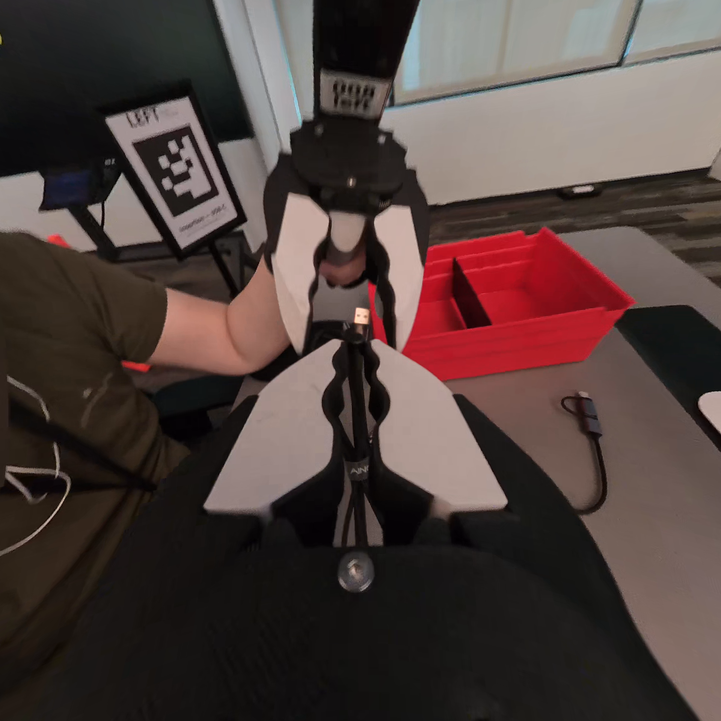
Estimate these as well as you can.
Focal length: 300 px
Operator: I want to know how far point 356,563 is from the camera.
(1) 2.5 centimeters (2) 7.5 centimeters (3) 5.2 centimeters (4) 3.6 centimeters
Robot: (3) 5.2 centimeters
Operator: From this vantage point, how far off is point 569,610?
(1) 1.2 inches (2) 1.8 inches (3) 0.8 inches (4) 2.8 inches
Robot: (2) 1.8 inches
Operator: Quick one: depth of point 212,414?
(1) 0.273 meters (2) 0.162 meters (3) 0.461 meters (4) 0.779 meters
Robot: (4) 0.779 meters
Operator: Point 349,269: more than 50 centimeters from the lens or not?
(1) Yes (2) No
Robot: (2) No
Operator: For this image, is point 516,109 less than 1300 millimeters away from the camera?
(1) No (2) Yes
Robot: (1) No
